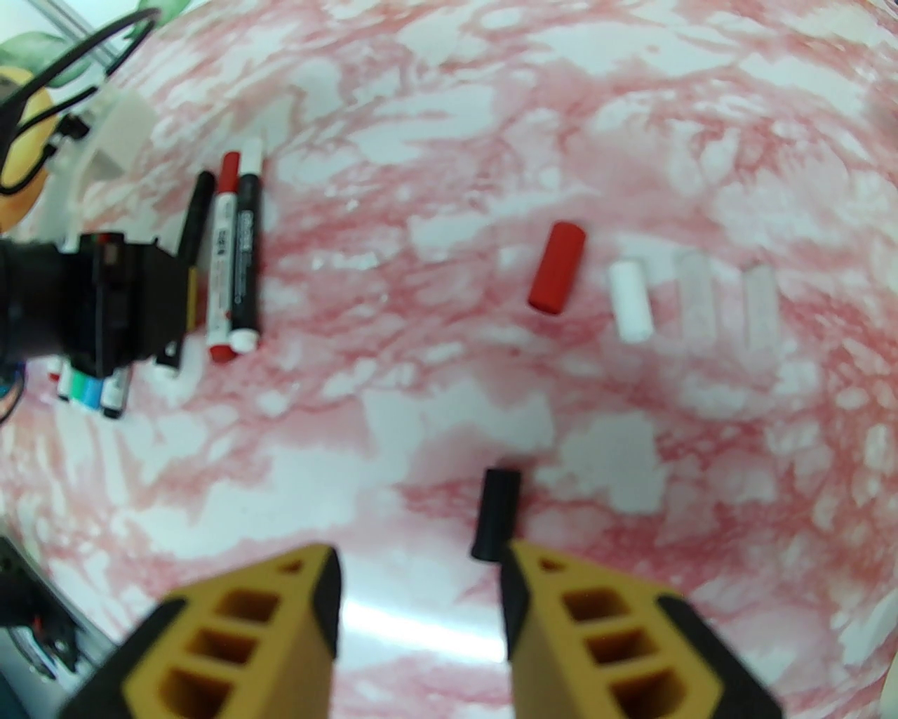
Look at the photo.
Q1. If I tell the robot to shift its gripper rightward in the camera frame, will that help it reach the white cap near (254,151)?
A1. No.

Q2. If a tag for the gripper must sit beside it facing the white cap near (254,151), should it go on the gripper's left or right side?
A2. Left.

